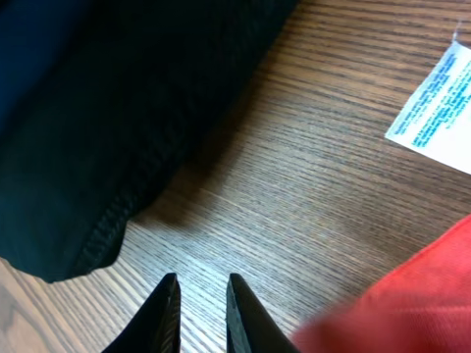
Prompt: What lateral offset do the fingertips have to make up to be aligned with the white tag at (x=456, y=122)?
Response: Lining my fingers up with the white tag at (x=456, y=122) takes a sideways move of 8.2 centimetres right.

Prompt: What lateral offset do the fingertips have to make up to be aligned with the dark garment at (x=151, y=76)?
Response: Lining my fingers up with the dark garment at (x=151, y=76) takes a sideways move of 2.0 centimetres left.

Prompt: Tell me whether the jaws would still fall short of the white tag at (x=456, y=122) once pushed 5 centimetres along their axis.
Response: No.

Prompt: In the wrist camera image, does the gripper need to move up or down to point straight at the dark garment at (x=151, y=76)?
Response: To aim directly at the dark garment at (x=151, y=76), the end effector must shift, in its own camera frame, up.

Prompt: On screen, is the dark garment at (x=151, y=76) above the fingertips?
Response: Yes.

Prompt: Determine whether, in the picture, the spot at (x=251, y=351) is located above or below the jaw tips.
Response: The spot at (x=251, y=351) appears below the jaw tips in the picture.

